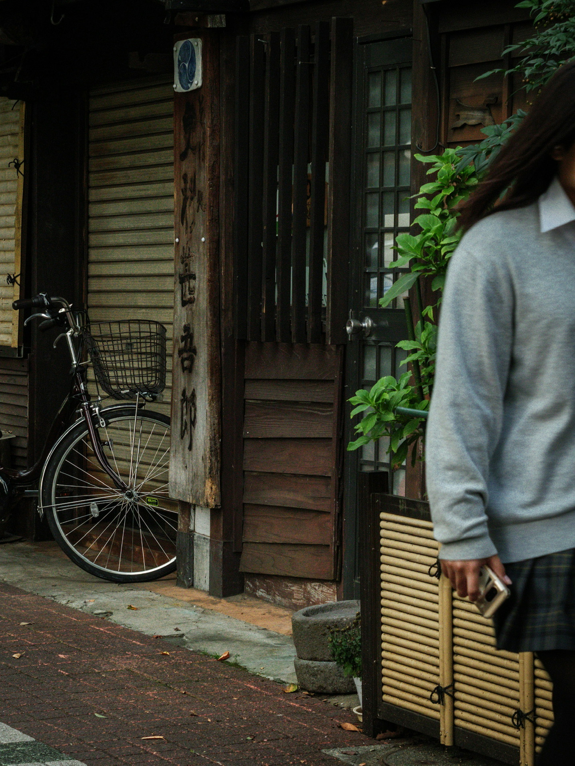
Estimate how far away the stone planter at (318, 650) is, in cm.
916.9
